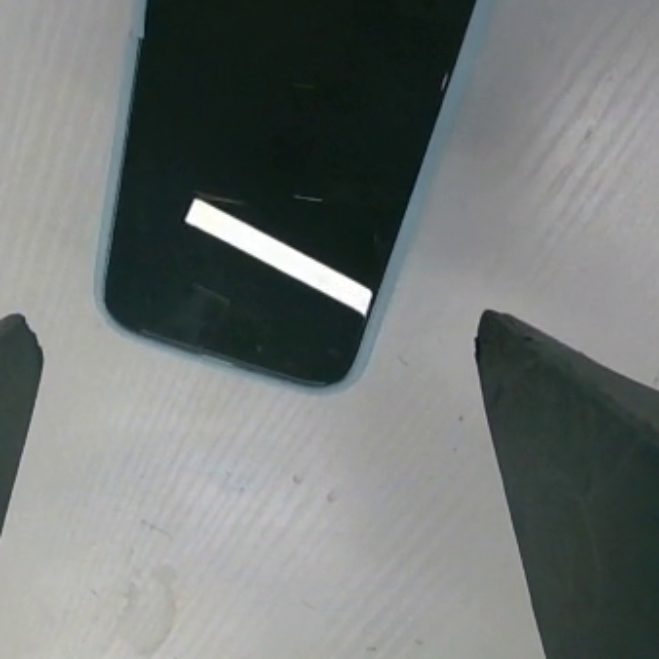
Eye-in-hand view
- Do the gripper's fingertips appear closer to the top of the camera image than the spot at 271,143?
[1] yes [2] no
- 2
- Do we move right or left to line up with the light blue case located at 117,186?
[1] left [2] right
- 1
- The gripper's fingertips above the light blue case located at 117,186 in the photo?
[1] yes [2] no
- 2
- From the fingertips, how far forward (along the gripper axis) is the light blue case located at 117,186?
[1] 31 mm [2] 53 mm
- 2
